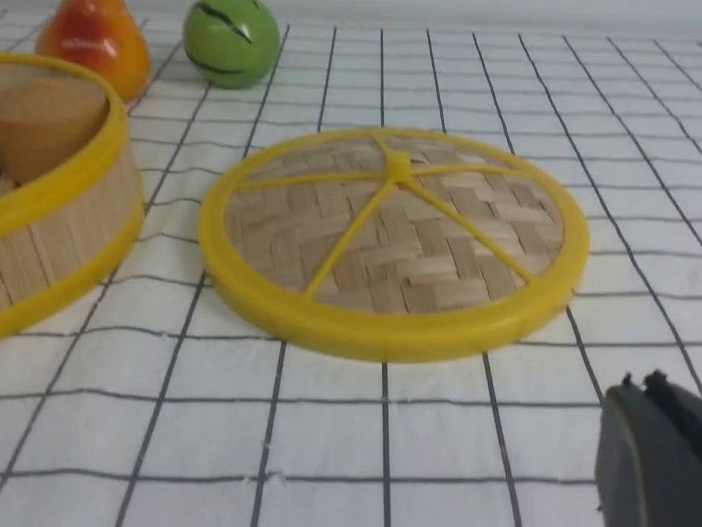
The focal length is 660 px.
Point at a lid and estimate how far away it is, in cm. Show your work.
Position in the image: (392, 241)
Opposite edges: (200, 245), (589, 245)
Apparent size = 589 - 200 = 389 px
True size ≈ 21.0 cm
Depth = focal length · true size / apparent size = 660 · 21.0 / 389 = 35.6 cm
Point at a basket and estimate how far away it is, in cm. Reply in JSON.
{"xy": [12, 248], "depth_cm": 30.0}
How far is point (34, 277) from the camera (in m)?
0.314
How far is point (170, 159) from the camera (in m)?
0.464
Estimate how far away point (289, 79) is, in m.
0.592
